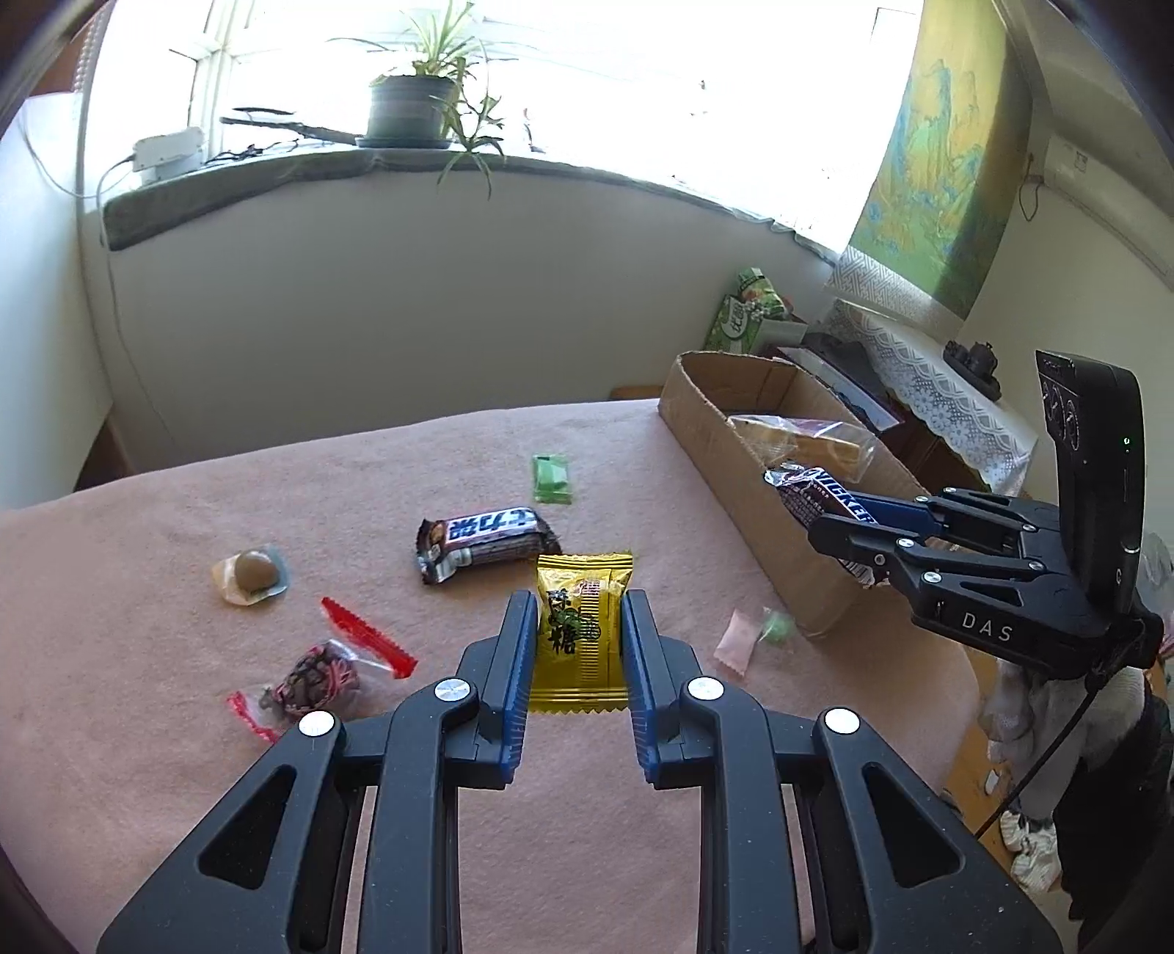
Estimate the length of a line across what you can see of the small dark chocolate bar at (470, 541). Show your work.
Real span ≈ 7.9 cm
Edges: (415, 556), (546, 521)
Span in the image = √((546 - 415)² + (556 - 521)²) = 136 px
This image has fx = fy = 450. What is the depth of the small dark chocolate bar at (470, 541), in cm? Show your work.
Distance = focal length × real span / span in the image = 450 × 7.9 / 136 = 26.1 cm
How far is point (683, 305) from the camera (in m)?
0.858
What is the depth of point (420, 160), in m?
0.464
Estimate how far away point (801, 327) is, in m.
0.905
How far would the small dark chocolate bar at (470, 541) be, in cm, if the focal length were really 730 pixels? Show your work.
Distance = focal length × real span / span in the image = 730 × 7.9 / 136 = 42.4 cm
